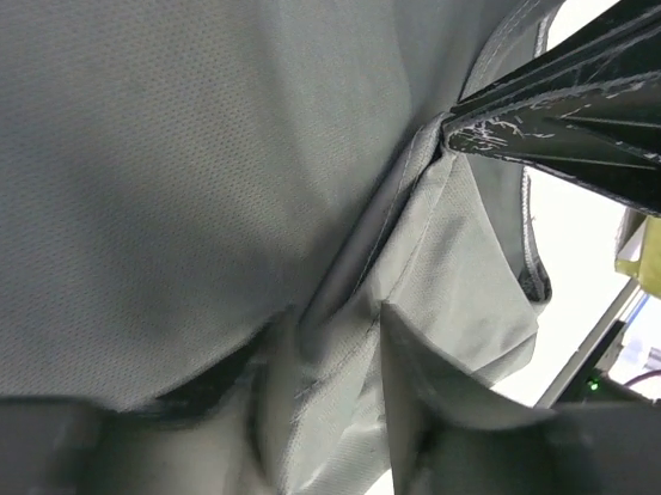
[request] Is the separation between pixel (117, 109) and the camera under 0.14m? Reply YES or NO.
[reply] YES.
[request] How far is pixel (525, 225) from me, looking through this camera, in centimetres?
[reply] About 26.5cm.
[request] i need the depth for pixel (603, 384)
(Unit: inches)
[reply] About 19.0in.
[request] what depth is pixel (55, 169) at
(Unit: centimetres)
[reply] About 10.0cm.
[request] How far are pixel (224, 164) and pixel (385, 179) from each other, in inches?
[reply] About 2.6in.
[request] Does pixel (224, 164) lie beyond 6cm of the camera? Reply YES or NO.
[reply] YES.
